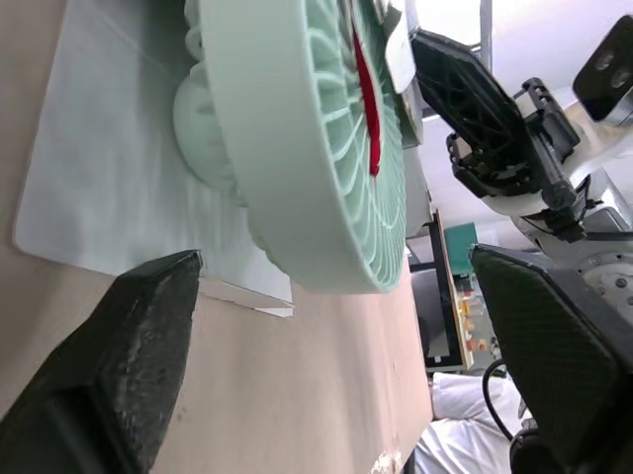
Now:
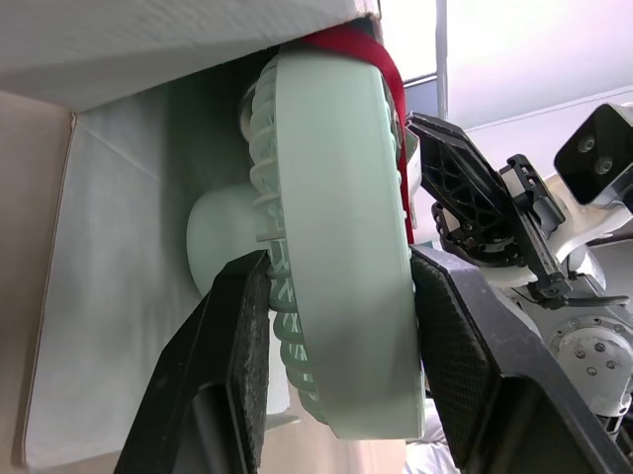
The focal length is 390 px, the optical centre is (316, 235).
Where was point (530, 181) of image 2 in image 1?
[542, 100]
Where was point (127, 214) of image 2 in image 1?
[123, 81]
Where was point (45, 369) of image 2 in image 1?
[35, 179]
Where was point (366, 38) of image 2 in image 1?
out of view
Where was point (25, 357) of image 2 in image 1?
[16, 163]
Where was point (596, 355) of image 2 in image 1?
[617, 291]
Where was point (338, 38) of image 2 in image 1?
out of view
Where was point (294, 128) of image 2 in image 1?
out of view
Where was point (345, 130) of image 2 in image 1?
out of view
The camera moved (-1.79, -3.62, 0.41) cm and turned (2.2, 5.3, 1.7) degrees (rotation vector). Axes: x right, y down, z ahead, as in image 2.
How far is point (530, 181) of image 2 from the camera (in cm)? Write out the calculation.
Same point in image 1: (542, 100)
Lens distortion: small
Corrected for the turn = (542, 100) rotated by (-2.2, -5.3, -1.7) degrees = (490, 117)
Disparity in y = 117 - 181 = -64 px
Pixels from centre = 117 - 235 = -118 px
Depth = (focal length × move down - pixels from centre × move ahead) / disparity = (390 × (-3.62) - (-118) × 0.41) / (-64) = (-1411.8 - (-48.38)) / (-64) = -1363.42 / (-64) = 21.3 cm
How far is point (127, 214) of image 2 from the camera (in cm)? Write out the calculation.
Same point in image 1: (123, 81)
Lens distortion: small
Corrected for the turn = (123, 81) rotated by (-2.2, -5.3, -1.7) degrees = (74, 97)
Disparity in y = 97 - 214 = -117 px
Pixels from centre = 97 - 235 = -138 px
Depth = (focal length × move down - pixels from centre × move ahead) / disparity = (390 × (-3.62) - (-138) × 0.41) / (-117) = (-1411.8 - (-56.58)) / (-117) = -1355.22 / (-117) = 11.6 cm
